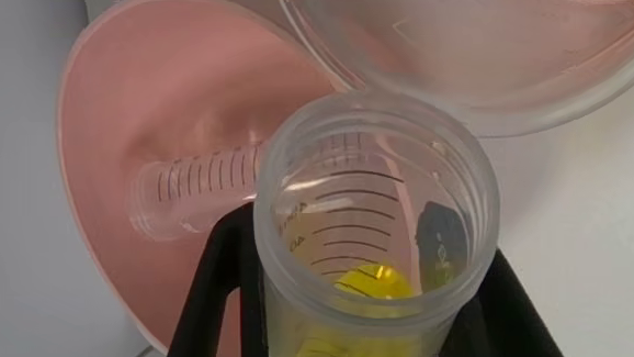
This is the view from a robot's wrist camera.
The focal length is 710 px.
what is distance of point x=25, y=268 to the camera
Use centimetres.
33.9 cm

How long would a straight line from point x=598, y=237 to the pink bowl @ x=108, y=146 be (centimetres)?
18.0 cm

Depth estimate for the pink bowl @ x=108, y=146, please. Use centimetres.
27.0 cm

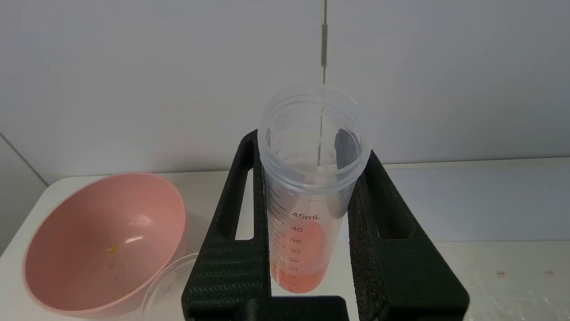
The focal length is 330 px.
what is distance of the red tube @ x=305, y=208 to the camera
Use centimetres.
10.0 cm

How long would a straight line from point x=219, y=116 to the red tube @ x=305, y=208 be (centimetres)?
30.2 cm

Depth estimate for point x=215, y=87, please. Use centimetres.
35.3 cm

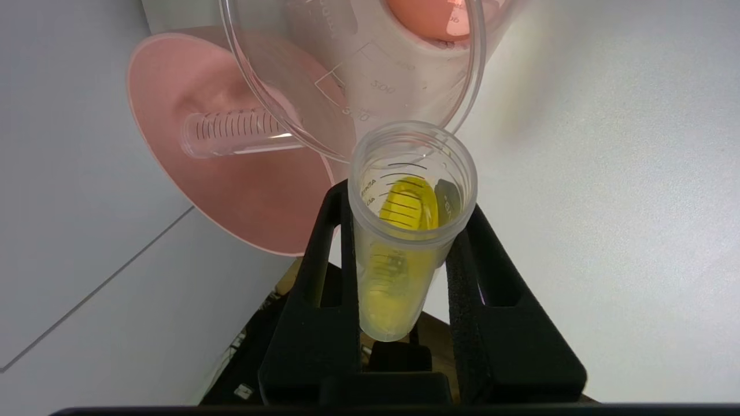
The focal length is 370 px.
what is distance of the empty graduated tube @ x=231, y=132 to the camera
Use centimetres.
23.9 cm

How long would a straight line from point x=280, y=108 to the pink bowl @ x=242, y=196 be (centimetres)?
16.6 cm

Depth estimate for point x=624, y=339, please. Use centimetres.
27.4 cm

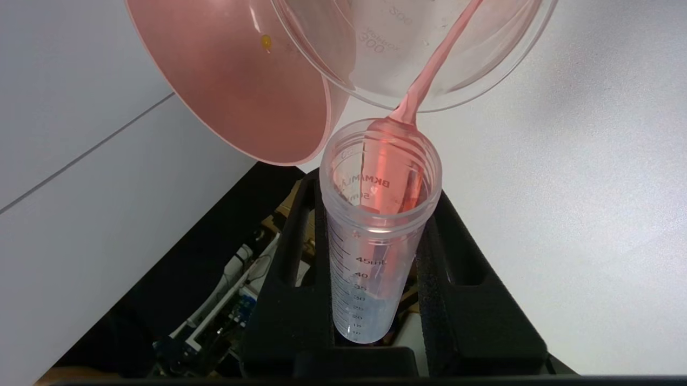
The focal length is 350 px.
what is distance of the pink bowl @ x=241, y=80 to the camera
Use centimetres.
26.6 cm

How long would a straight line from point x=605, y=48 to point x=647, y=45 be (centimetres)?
1.4 cm

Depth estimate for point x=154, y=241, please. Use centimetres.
58.2 cm

